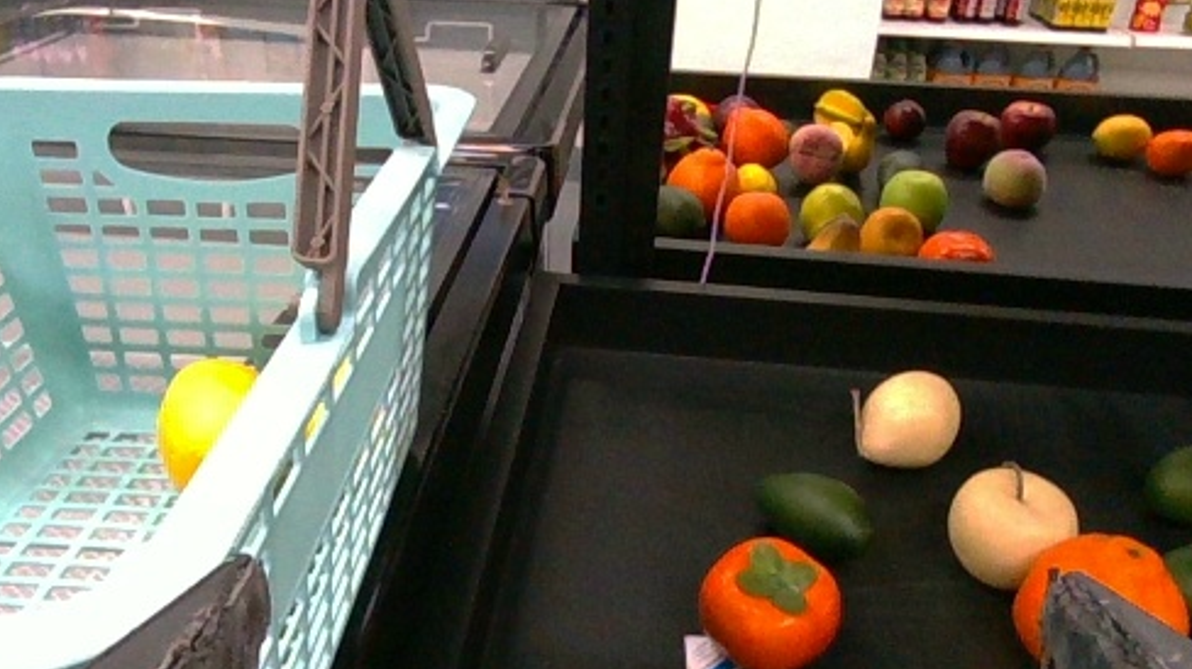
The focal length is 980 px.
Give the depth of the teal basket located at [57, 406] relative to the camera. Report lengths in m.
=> The teal basket located at [57, 406] sits about 0.541 m away.
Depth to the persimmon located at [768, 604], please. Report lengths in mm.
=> About 589 mm from the camera.
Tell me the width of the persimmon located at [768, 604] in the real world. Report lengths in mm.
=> Probably around 85 mm.
